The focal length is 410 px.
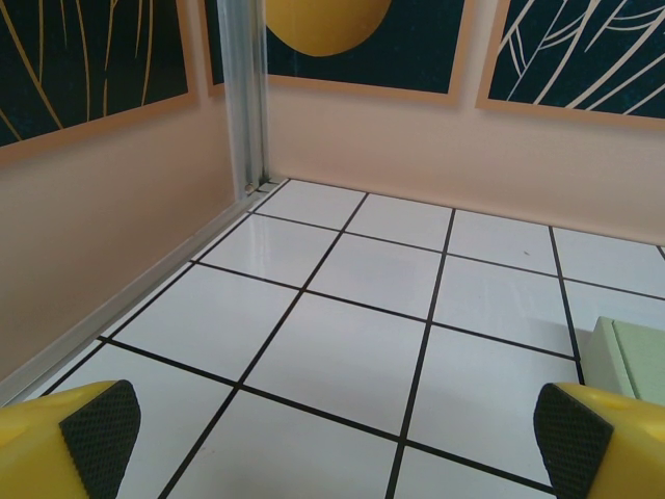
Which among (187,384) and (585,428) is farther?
(187,384)

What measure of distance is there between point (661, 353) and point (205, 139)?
441mm

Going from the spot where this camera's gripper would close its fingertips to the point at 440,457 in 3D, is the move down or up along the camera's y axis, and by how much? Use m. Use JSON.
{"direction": "down", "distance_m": 0.072}

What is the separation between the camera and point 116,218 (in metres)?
0.356

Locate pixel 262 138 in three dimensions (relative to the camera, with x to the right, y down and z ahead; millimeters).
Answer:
(-88, -146, 531)

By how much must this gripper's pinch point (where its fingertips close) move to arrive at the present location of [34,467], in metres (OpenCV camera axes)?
(-0.048, 0.000, -0.029)

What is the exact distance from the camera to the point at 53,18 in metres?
0.278

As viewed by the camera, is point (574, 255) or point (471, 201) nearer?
point (574, 255)

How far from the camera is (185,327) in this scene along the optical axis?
0.284m

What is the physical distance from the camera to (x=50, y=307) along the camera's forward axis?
12.29 inches

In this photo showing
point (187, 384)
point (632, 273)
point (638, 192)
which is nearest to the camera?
point (187, 384)

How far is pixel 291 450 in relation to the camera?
212 mm

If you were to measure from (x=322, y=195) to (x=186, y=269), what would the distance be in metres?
0.189

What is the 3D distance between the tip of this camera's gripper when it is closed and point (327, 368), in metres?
0.170

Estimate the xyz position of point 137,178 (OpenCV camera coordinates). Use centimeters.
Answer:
(-17.6, -6.7, 37.2)

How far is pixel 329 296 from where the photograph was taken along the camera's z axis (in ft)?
1.052

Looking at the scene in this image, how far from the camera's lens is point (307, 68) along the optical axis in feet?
1.568

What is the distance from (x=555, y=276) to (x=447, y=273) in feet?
0.313

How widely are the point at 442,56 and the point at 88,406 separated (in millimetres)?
448

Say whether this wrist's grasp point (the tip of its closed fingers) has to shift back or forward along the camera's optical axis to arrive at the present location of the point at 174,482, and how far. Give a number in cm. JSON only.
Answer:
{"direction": "forward", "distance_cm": 10.1}

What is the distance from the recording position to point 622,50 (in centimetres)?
37.3

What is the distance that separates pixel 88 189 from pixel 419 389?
289mm

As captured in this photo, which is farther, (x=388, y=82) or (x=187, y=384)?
(x=388, y=82)

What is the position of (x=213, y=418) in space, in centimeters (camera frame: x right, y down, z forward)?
(-6.5, 9.2, 22.6)

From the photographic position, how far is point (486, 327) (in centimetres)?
29.6

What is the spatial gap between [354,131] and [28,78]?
0.322 metres

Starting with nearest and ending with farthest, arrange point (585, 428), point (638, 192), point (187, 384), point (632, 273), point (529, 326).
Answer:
point (585, 428) → point (187, 384) → point (529, 326) → point (632, 273) → point (638, 192)
